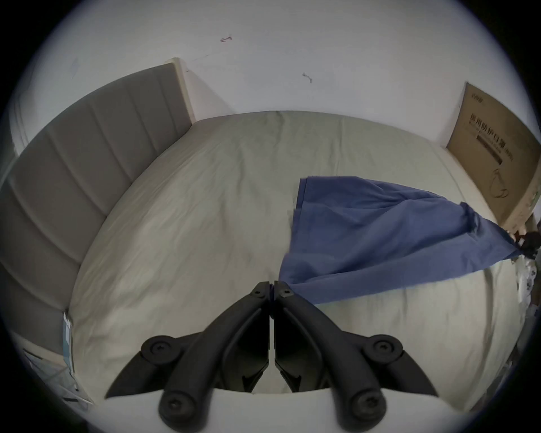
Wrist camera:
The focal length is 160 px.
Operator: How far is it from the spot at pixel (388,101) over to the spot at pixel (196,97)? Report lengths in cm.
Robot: 93.4cm
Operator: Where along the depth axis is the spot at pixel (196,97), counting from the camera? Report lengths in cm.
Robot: 60.6cm
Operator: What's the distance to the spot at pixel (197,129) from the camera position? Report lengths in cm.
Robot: 59.5cm
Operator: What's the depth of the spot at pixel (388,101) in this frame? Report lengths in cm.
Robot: 48.0cm
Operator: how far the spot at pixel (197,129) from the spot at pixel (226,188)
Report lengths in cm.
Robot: 49.9cm
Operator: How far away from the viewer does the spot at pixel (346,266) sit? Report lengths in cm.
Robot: 19.7cm
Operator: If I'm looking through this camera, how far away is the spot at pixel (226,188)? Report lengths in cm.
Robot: 30.9cm
